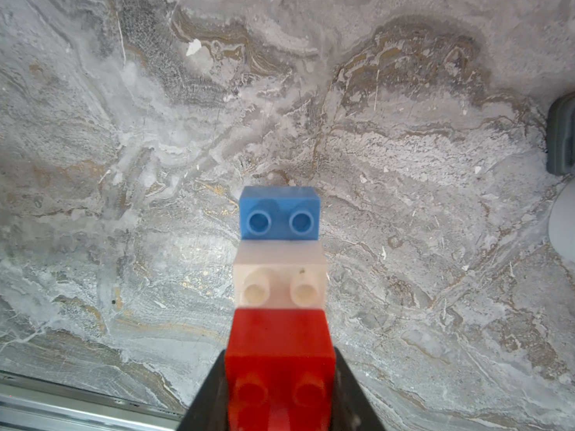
Camera-to-point 43,150 range? A rough figure will do. Reply in plain English.
The depth is 19cm.
Give me the direct distance from point 485,48 to point 115,229. A rough figure will do. Reply in plain English.
Approximately 31cm.
What's the z-distance of point 451,313 from the camera? A rough figure will do. Reply in plain English.
Close to 27cm.
